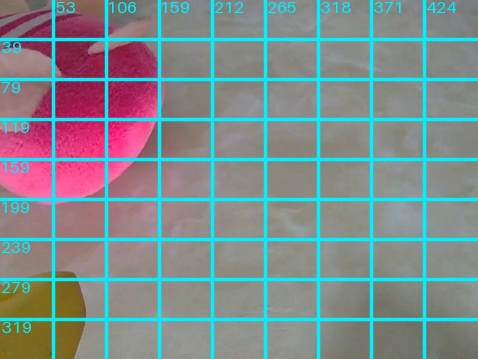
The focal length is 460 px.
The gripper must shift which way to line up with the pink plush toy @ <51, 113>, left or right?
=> left
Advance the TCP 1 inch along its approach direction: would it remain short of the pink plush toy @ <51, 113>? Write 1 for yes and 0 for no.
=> 1
